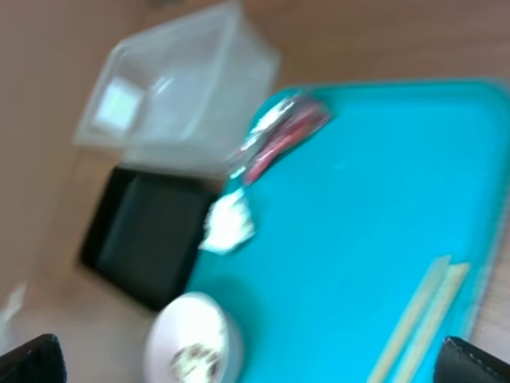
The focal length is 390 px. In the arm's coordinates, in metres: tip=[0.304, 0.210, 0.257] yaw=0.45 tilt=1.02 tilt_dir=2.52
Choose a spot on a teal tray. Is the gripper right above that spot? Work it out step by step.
Teal tray: pixel (383, 198)
Where the gripper would land: (467, 376)
Error right in the image ≈ -0.042 m
Error up in the image ≈ 0.159 m
Image right, in the arm's axes = (cos(yaw), sin(yaw)) = (cos(0.45), sin(0.45)) = (0.900, 0.435)
Image up, in the arm's axes = (-sin(yaw), cos(yaw)) = (-0.435, 0.900)
Move = error right × image right + error up × image up = -0.042 × (0.900, 0.435) + 0.159 × (-0.435, 0.900) = (-0.107, 0.125) m
Target = tip + move = (0.304, 0.210) + (-0.107, 0.125) = (0.197, 0.335) m
Length of the move = √((-0.107)² + 0.125²) = 0.165 m
Lined up (within 0.02 m)? 0.165 ≥ 0.02, so no
